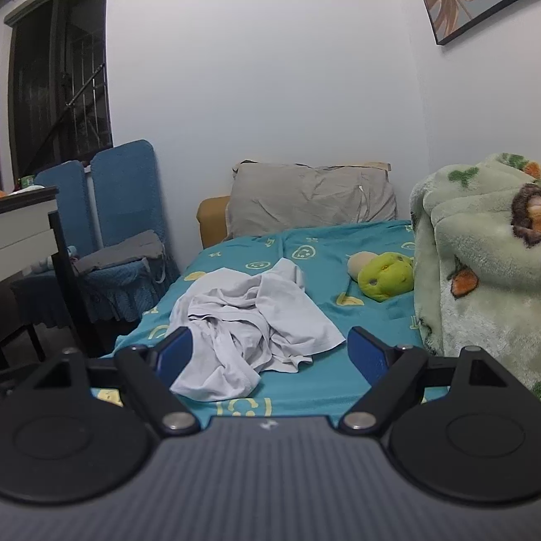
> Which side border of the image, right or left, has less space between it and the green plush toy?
Right.
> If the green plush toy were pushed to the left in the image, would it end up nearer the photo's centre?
Yes.
